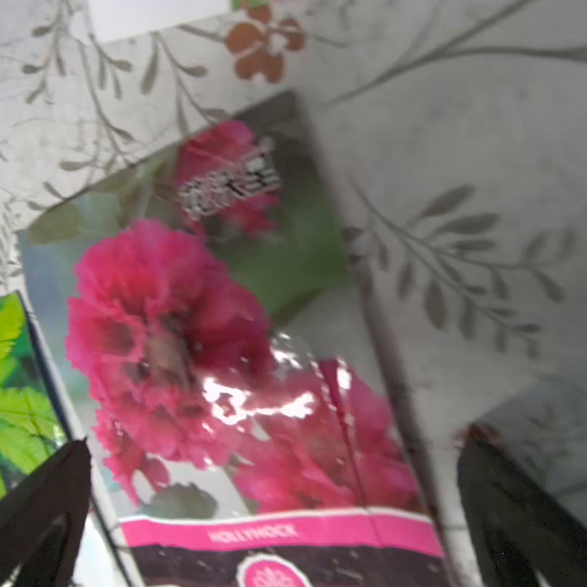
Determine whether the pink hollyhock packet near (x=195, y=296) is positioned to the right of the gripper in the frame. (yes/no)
no

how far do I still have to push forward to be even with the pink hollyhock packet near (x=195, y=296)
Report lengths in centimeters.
3.3

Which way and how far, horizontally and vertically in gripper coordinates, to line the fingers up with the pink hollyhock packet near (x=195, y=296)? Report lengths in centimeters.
left: 2.6, up: 2.3

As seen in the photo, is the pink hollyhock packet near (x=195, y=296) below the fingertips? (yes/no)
no

